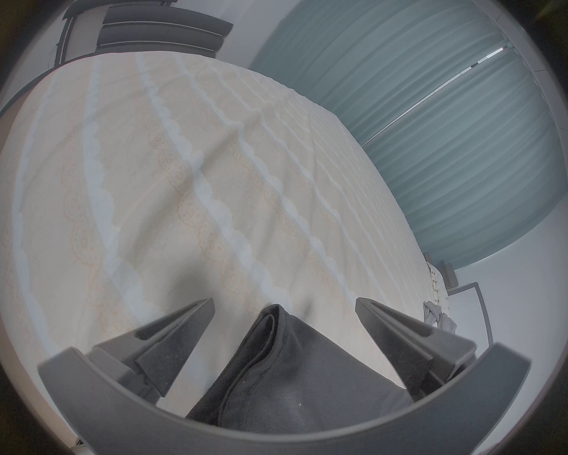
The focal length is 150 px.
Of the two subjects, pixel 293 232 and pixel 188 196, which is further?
pixel 293 232

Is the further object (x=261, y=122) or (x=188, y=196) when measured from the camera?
(x=261, y=122)

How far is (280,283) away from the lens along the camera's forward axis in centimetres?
12.3

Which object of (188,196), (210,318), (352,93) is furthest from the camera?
(352,93)

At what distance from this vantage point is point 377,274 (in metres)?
0.245

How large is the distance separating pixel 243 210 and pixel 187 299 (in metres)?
0.082

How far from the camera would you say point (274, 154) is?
0.196 m

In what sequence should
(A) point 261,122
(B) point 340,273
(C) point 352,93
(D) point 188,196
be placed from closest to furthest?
(D) point 188,196 → (B) point 340,273 → (A) point 261,122 → (C) point 352,93

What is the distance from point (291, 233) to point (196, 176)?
0.101m

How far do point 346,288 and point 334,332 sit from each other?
56 mm

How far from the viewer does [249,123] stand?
19.1 centimetres

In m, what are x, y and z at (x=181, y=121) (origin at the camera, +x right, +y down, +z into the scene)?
(-0.107, -0.112, 0.123)

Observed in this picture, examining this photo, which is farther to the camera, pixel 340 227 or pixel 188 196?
pixel 340 227

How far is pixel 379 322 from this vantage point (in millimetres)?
64

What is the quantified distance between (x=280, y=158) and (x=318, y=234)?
115 millimetres

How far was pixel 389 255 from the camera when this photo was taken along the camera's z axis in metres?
0.333

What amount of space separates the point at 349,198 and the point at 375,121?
1.392 metres

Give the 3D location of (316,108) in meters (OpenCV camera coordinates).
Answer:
(0.163, -0.572, 0.611)

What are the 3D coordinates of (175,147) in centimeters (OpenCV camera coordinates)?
(-9.5, -7.1, 10.9)

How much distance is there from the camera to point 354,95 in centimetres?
107.0

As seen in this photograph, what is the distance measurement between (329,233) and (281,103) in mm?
361

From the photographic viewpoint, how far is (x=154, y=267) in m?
0.073

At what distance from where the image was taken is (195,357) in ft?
0.213
